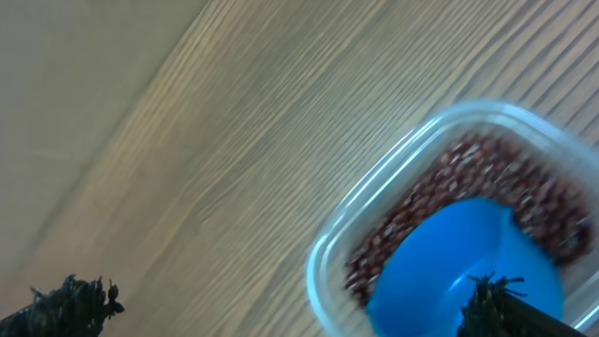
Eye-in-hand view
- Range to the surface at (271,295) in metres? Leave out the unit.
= 0.309
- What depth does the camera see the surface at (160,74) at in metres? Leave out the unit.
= 0.403
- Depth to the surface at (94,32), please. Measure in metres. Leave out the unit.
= 0.338
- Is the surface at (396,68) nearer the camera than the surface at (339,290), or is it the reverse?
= surface at (339,290)
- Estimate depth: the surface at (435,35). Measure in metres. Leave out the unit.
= 0.282
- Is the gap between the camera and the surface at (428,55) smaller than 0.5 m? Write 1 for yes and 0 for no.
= 1
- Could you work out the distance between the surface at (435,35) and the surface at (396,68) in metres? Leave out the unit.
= 0.037
